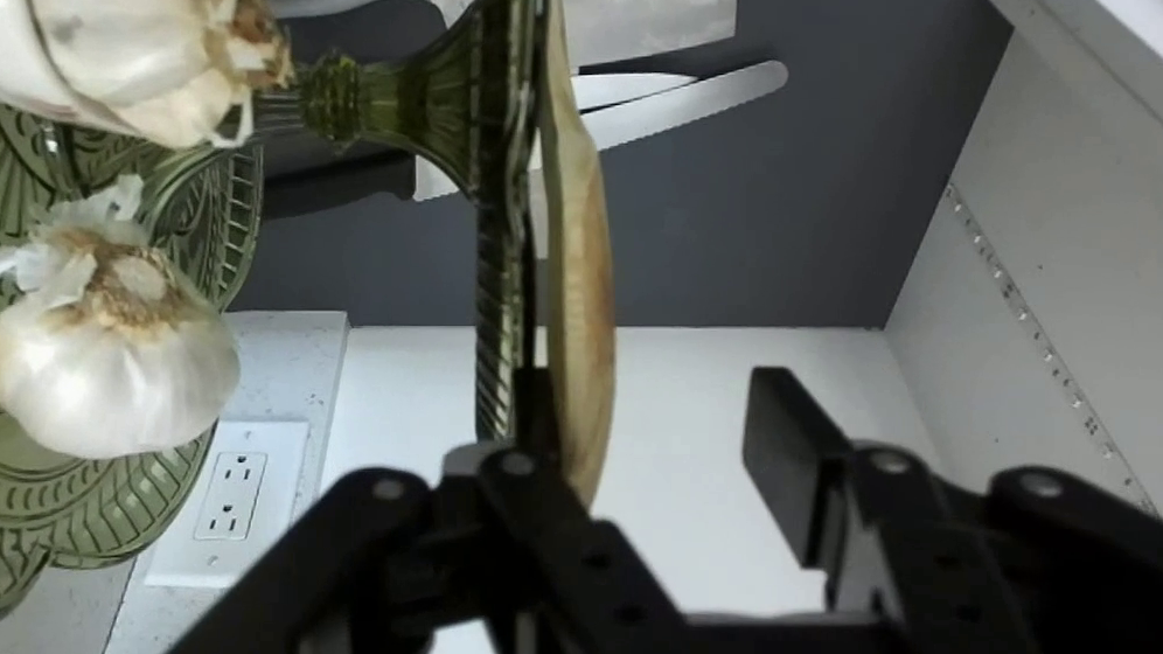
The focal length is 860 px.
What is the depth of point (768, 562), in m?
0.550
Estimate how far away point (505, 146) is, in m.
0.158
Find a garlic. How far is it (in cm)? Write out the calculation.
Location: (108, 364)
Endpoints: (31, 231), (160, 448)
Span in pixels = √((160 − 31)² + (448 − 231)²) = 252 px
Actual span ≈ 5.4 cm
Depth = focal length × actual span / span in pixels = 860 × 5.4 / 252 = 18.4 cm
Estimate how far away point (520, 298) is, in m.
0.166
